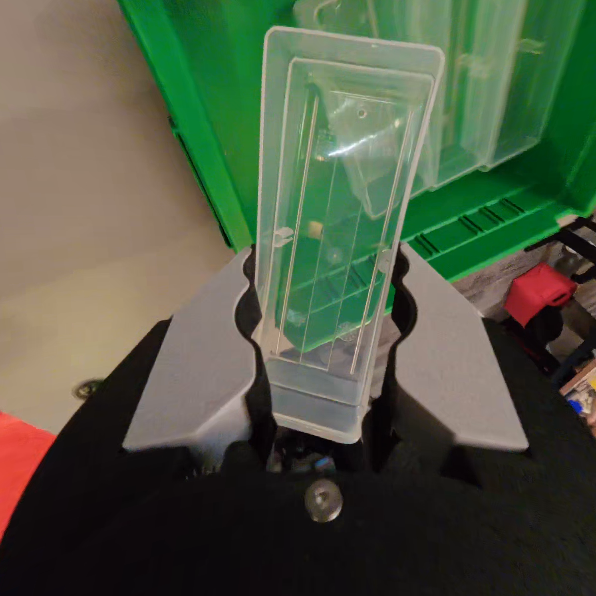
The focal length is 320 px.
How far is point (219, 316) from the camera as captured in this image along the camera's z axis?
0.094m

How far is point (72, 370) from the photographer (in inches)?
12.03

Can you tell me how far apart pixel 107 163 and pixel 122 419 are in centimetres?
18.1

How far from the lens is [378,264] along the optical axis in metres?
0.133

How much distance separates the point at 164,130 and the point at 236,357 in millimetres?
174

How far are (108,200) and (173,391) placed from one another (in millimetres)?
184

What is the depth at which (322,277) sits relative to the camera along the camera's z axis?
0.145 m

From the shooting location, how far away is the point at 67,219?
0.212 meters

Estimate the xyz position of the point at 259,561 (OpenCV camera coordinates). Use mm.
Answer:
(-5, 35, 46)

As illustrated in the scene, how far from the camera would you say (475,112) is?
23.7cm

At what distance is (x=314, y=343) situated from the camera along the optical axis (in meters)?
0.164

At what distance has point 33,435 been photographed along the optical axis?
51.96 inches

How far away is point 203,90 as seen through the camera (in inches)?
7.22

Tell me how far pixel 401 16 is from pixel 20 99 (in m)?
0.216

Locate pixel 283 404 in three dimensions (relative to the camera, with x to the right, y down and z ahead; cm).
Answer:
(-0.6, 5.0, 15.9)

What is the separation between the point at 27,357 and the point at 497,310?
291.4 centimetres

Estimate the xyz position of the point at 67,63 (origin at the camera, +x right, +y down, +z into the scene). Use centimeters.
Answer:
(-11.0, -11.4, 16.0)

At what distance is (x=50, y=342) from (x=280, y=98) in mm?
269
